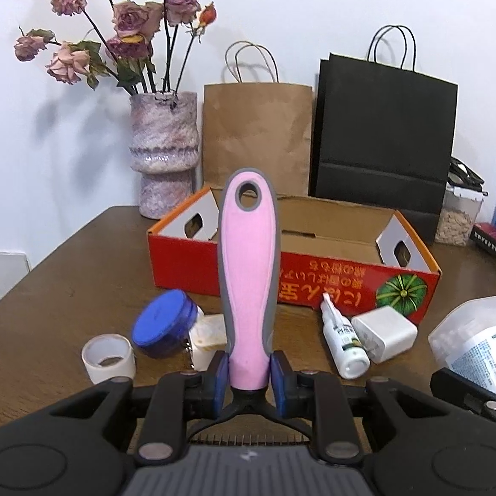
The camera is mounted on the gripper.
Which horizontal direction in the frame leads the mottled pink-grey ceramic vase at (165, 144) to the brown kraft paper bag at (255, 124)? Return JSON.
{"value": "right"}

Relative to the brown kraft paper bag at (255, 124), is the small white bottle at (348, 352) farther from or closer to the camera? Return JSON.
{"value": "closer"}

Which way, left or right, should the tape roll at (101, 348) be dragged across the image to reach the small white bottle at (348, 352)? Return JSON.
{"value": "right"}

